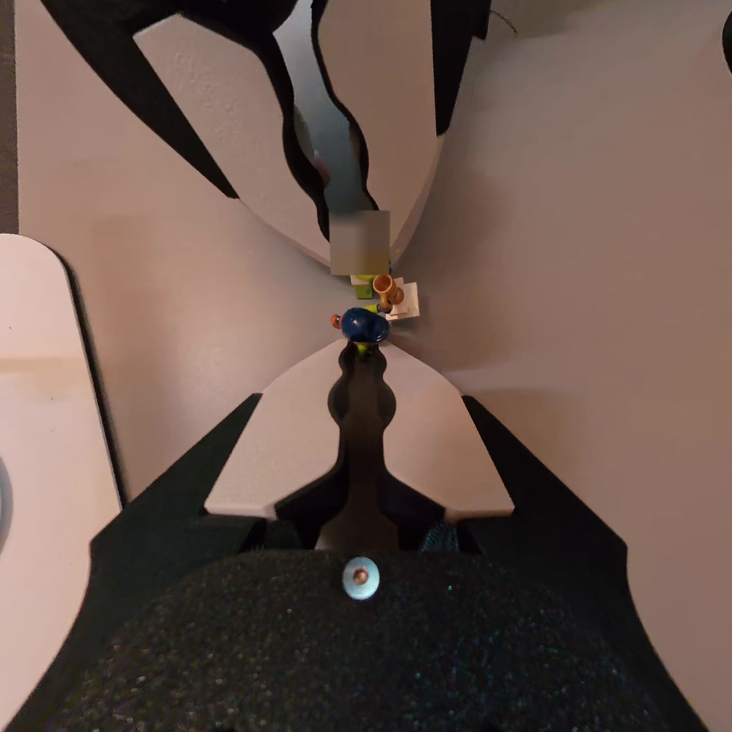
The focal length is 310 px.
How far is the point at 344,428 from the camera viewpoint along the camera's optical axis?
0.149 metres

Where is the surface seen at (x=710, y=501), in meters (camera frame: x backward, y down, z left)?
(-0.154, 0.068, -0.172)

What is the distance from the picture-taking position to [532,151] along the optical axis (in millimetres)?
170

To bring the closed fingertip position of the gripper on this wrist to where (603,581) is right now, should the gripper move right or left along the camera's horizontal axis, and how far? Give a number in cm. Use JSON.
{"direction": "right", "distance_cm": 4.2}

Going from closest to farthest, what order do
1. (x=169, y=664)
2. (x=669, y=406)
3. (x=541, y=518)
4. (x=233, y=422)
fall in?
(x=169, y=664) → (x=541, y=518) → (x=233, y=422) → (x=669, y=406)

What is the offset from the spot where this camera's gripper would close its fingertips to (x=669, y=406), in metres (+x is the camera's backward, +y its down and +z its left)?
(-0.014, 0.030, -0.157)

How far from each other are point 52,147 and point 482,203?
8.73 inches

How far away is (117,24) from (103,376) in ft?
0.427

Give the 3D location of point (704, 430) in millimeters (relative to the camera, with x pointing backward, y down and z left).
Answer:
(-157, 33, -174)

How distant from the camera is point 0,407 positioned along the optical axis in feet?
0.445

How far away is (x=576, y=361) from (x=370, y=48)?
0.156m

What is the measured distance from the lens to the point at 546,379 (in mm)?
156

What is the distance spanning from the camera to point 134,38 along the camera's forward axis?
7.0cm

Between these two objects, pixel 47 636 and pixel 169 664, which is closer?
pixel 169 664

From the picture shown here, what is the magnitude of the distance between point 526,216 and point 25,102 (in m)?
0.265

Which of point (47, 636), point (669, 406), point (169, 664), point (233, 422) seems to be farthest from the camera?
point (669, 406)

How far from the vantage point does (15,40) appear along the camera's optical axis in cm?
15.9

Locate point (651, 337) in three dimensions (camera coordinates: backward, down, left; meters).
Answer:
(-0.162, -0.015, -0.150)

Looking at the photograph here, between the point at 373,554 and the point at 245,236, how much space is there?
156mm

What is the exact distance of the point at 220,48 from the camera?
0.238 ft

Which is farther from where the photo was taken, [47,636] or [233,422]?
[47,636]

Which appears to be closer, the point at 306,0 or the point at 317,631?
the point at 317,631

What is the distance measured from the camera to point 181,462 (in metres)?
0.072

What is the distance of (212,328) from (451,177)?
0.148 meters

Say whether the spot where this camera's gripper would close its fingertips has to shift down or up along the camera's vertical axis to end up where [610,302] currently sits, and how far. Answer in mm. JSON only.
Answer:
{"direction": "up", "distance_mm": 24}

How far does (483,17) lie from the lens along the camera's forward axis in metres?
0.167

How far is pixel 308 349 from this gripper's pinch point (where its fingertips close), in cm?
2.8
